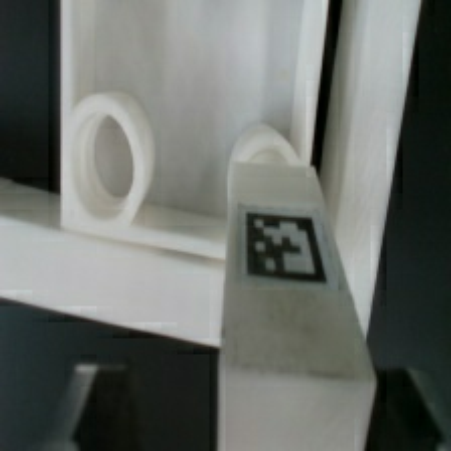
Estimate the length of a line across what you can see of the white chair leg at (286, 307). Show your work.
Actual size ≈ 3.0 cm
Opposite edges: (224, 307), (353, 307)
Apparent size = 353 - 224 = 129 px
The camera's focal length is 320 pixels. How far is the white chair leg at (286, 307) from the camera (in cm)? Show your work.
Depth = focal length · actual size / apparent size = 320 · 3.0 / 129 = 7.4 cm
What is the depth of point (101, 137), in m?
0.153
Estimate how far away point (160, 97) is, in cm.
15.5
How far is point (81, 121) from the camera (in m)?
0.130
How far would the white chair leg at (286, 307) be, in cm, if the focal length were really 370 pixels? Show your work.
Depth = focal length · actual size / apparent size = 370 · 3.0 / 129 = 8.6 cm
